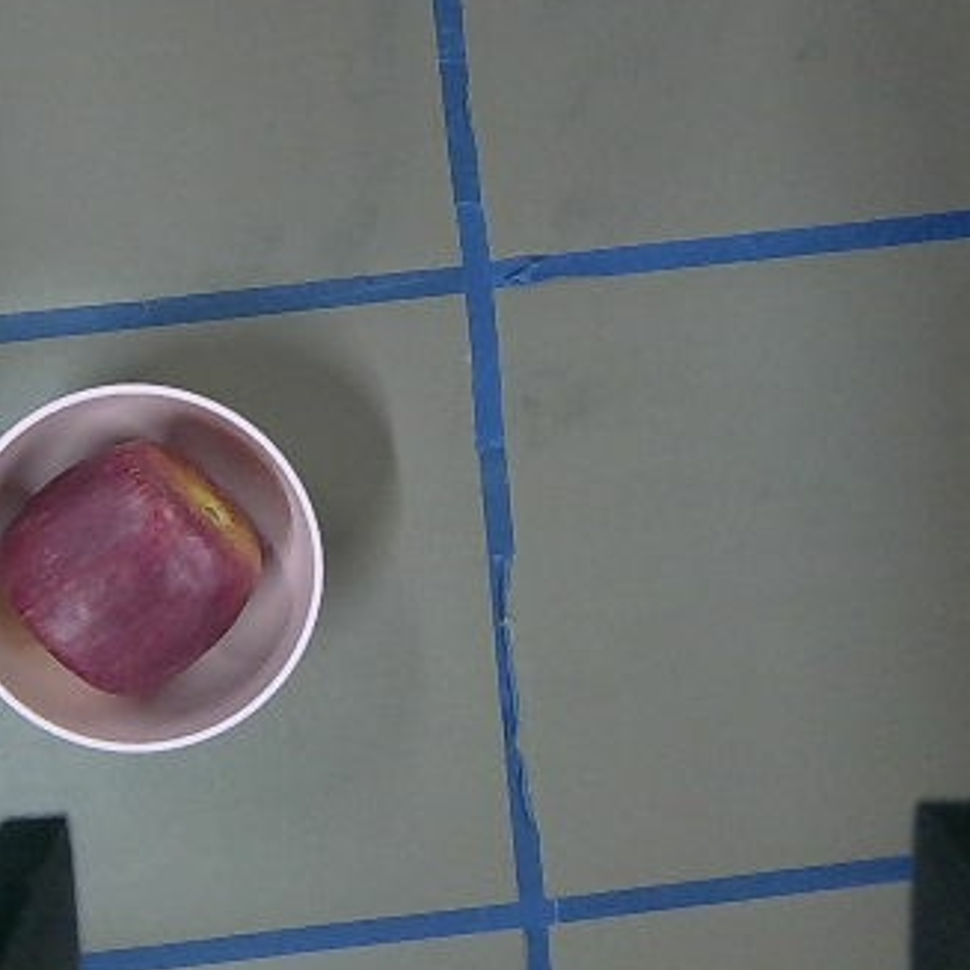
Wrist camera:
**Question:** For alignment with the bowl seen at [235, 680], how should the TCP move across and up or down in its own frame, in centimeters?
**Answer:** 6.6 cm to the left, 9.1 cm down

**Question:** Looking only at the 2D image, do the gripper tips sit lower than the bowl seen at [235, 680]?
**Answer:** yes

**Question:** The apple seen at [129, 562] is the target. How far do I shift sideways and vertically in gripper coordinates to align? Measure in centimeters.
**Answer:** 9.9 cm to the left, 4.5 cm down

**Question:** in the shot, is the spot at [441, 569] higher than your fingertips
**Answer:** yes

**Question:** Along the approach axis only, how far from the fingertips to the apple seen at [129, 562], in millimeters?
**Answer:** 295 mm

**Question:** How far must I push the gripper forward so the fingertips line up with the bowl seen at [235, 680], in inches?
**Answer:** 12.2 in

